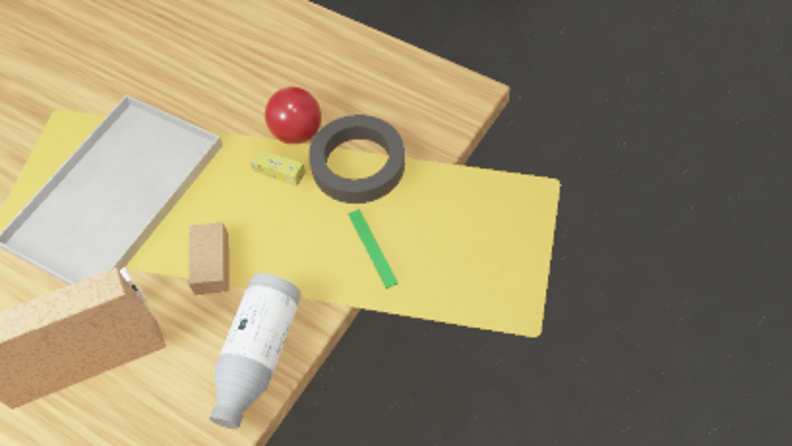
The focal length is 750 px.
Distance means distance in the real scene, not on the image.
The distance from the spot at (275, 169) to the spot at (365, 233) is 0.131 m.
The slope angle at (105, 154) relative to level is 0°.
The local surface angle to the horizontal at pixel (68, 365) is 90°.
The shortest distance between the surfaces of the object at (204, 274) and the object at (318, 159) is 0.117 m.
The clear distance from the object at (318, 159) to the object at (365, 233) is 0.009 m.
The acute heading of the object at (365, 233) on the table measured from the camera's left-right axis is 65°.
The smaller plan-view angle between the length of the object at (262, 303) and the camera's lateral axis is 75°.
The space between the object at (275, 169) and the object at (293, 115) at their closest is 0.017 m.
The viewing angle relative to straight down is 33°.
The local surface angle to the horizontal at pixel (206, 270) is 1°.
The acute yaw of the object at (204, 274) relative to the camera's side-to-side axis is 83°.
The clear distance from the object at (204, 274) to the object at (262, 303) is 0.030 m.
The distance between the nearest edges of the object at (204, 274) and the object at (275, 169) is 0.088 m.
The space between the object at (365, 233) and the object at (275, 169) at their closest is 0.073 m.
